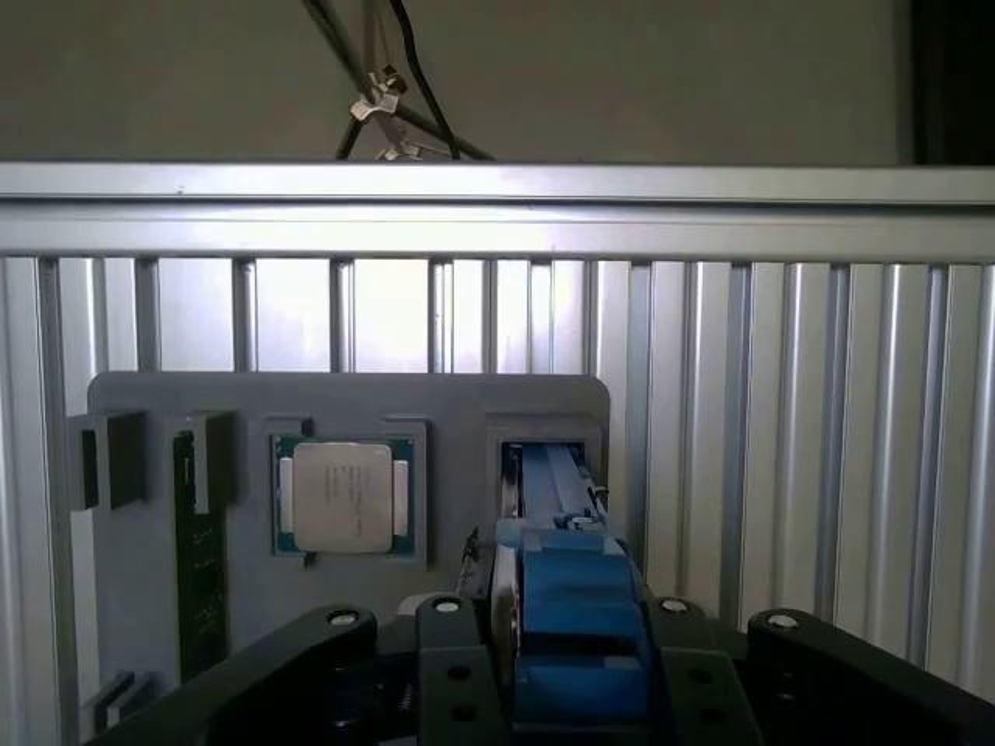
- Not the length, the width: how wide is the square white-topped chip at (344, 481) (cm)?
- 3.7 cm
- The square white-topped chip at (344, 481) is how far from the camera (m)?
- 0.226 m
